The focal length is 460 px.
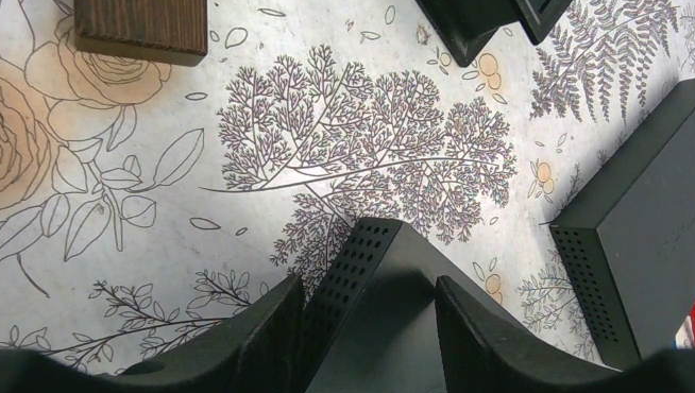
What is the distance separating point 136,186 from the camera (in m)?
0.129

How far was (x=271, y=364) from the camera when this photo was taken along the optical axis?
100mm

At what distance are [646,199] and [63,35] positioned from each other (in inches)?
9.56

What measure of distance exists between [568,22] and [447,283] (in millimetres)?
164

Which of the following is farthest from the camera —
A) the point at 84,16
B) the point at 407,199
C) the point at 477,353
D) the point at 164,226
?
the point at 407,199

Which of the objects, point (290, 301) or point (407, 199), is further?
point (407, 199)

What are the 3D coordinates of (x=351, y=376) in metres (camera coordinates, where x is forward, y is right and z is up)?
(0.135, 0.001, -0.054)

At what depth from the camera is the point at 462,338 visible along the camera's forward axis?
0.096m

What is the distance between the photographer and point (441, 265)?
153 mm

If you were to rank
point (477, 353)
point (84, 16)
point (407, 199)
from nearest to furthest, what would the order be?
1. point (477, 353)
2. point (84, 16)
3. point (407, 199)

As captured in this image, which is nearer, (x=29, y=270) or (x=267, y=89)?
(x=29, y=270)

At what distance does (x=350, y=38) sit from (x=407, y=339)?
0.104 metres

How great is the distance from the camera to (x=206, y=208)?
138mm

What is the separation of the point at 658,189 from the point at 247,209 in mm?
205

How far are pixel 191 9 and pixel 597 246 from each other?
0.611 ft

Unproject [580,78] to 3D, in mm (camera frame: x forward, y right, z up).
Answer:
(229, 120, 61)

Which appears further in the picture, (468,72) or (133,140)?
(468,72)

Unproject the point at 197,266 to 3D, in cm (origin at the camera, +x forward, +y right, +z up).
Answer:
(13.7, -4.4, -2.1)

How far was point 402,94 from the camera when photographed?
173mm

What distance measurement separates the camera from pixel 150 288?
0.428 ft

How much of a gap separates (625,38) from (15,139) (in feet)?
0.922

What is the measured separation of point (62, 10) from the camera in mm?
121

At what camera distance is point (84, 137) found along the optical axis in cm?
12.3
